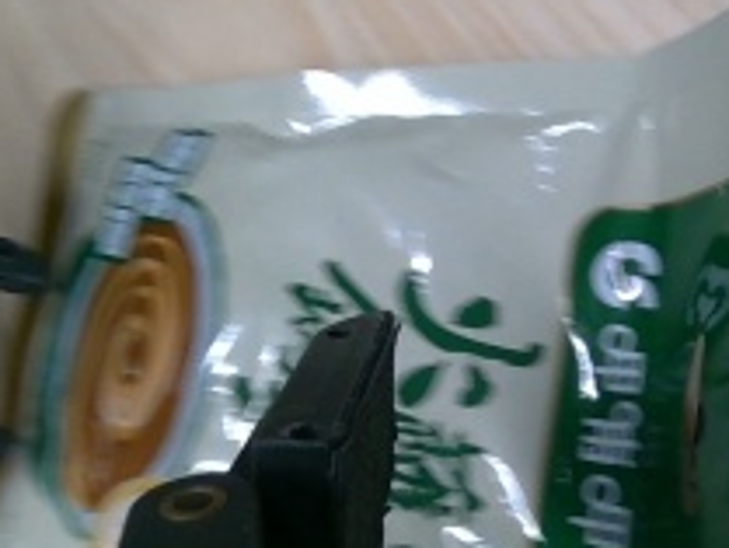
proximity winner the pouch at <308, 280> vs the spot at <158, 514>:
The spot at <158, 514>.
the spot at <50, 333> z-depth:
18.1 centimeters.
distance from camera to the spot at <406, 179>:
16.0 centimeters.
